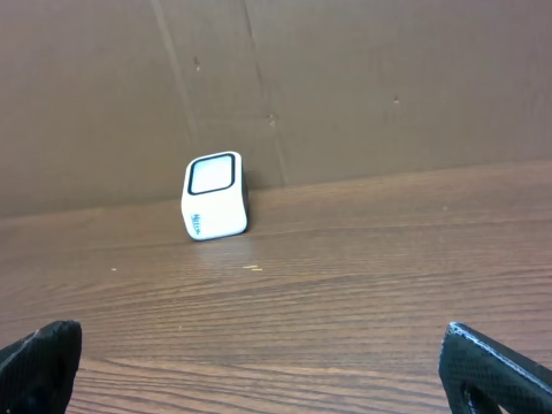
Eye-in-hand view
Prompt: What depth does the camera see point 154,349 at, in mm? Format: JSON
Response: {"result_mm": 365}

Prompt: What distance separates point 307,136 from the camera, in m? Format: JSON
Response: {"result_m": 0.615}

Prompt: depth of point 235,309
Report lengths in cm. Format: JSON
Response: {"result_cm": 39.3}

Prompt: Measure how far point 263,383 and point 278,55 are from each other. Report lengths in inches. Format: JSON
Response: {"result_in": 17.9}

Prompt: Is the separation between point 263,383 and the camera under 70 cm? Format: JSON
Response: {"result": true}

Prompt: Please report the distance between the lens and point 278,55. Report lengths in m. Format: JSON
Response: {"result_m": 0.564}

